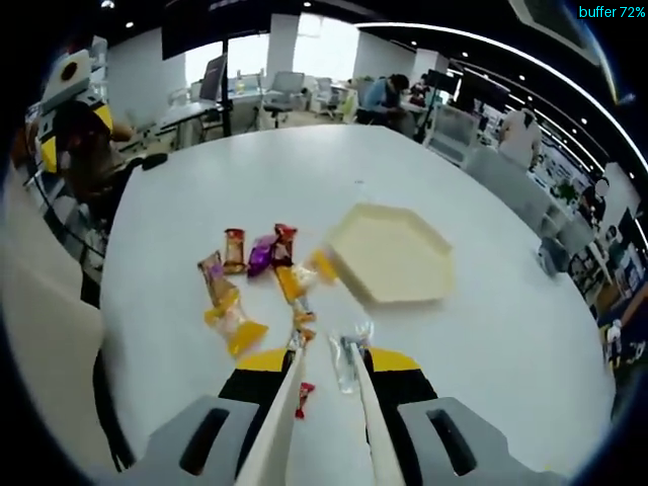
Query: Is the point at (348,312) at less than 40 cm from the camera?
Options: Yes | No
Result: Yes
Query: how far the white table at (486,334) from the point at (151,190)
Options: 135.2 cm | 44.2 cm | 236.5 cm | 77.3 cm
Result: 77.3 cm
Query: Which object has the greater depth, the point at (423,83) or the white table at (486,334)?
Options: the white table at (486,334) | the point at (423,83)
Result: the point at (423,83)
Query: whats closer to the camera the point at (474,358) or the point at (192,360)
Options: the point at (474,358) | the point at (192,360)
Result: the point at (192,360)
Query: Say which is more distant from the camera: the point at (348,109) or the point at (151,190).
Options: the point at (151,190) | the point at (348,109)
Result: the point at (348,109)
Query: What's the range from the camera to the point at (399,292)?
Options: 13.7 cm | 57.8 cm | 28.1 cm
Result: 28.1 cm
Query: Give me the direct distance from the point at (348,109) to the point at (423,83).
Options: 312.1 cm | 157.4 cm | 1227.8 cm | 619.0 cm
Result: 157.4 cm
